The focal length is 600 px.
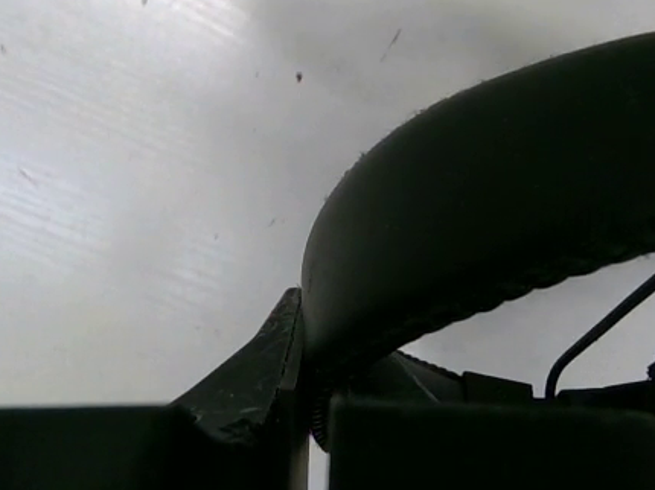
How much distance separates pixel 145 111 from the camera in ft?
0.914

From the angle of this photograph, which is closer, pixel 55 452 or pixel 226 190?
pixel 55 452

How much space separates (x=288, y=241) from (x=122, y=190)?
84mm

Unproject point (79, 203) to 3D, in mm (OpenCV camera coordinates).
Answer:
(-119, -20, 293)

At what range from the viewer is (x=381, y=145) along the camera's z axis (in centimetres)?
9.0

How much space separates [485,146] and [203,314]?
265 mm

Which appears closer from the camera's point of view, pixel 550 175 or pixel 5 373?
pixel 550 175

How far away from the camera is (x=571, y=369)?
1.146 feet

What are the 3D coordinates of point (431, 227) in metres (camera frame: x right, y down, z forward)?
(0.013, -0.002, 0.075)

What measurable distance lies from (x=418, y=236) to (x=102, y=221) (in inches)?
9.91

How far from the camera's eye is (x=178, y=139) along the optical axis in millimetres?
284

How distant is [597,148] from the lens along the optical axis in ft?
0.210

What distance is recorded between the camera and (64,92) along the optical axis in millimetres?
273

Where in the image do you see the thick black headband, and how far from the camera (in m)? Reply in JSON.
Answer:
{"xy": [553, 174], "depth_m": 0.066}

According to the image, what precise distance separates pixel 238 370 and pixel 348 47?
0.694 ft

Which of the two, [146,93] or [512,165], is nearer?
[512,165]

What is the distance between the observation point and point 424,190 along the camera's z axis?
0.253 feet

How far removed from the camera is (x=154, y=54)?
0.884 ft
